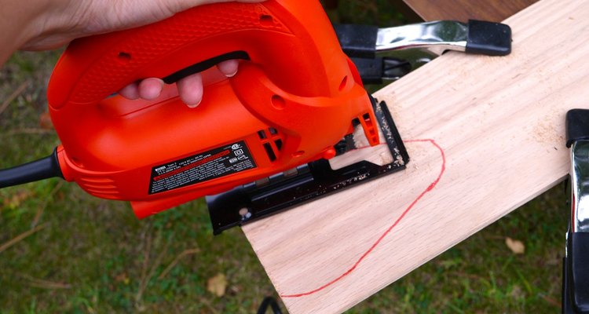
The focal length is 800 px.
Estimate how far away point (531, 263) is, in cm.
78.6
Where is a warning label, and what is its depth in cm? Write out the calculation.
Position in the image: (201, 168)
Opposite edges: (149, 183), (250, 154)
Apparent span = √((250 - 149)² + (183 - 154)²) = 105 px
Actual span ≈ 7.4 cm
Depth = focal length × actual span / apparent span = 800 × 7.4 / 105 = 56.4 cm
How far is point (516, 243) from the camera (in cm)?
79.3
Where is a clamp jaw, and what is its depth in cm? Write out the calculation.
Position in the image: (418, 40)
Opposite edges: (344, 51), (510, 35)
Apparent span = √((510 - 344)² + (51 - 35)²) = 167 px
Actual span ≈ 12.9 cm
Depth = focal length × actual span / apparent span = 800 × 12.9 / 167 = 61.8 cm
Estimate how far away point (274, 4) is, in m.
0.478
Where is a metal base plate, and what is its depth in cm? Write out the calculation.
Position in the image: (303, 182)
Opposite edges: (212, 220), (402, 143)
Apparent span = √((402 - 212)² + (220 - 143)²) = 205 px
Actual span ≈ 15.1 cm
Depth = focal length × actual span / apparent span = 800 × 15.1 / 205 = 58.9 cm
